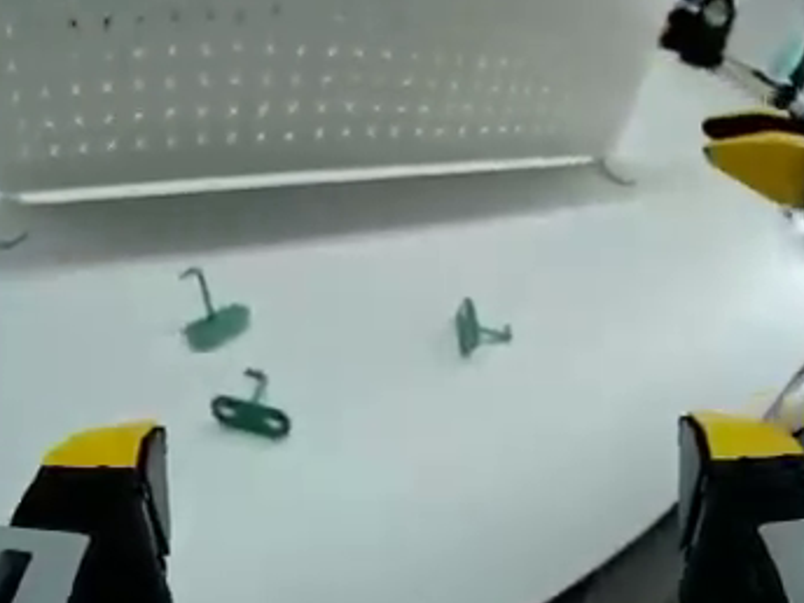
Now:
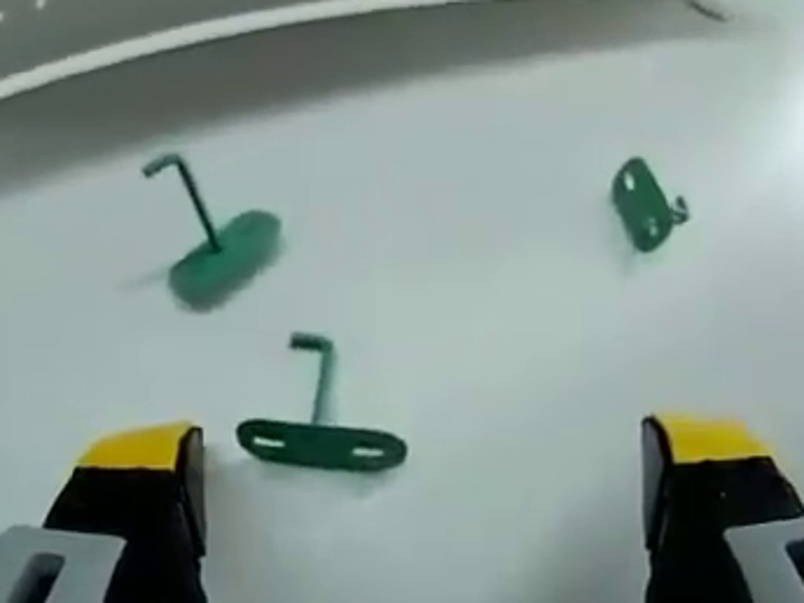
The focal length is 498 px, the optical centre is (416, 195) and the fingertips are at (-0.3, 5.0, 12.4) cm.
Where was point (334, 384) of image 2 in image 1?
[263, 396]
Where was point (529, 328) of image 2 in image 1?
[379, 388]
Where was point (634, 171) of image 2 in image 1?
[466, 306]
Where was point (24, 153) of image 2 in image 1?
[91, 245]
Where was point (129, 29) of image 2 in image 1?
[168, 174]
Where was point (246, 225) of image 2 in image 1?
[230, 311]
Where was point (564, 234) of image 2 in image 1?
[418, 342]
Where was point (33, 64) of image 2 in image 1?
[100, 184]
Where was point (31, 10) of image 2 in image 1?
[104, 149]
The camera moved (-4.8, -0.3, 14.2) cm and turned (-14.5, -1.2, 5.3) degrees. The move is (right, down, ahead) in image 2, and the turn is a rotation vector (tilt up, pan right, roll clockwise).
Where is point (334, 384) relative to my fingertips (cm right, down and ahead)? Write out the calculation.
Match in image 1: (263, 396)
Lens distortion: too large to triangulate
Depth ≈ 14.2 cm
Right of the camera ≈ -2.5 cm
Down from the camera ≈ 5.7 cm
From the fingertips = (right, down, depth) - fingertips = (-2.5, 5.7, 14.2) - (-0.3, 5.0, 12.4) = (-2.2, 0.7, 1.8) cm
If I closed now, would that point be between the fingertips? no
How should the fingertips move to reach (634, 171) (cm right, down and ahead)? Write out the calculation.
Match in image 1: (466, 306)
Lens distortion: too large to triangulate
Depth ≈ 20.4 cm
Right of the camera ≈ 9.6 cm
Down from the camera ≈ -1.0 cm
From the fingertips = (right, down, depth) - fingertips = (9.6, -1.0, 20.4) - (-0.3, 5.0, 12.4) = (9.9, -6.0, 8.0) cm
If I closed now, would that point be between the fingertips? no
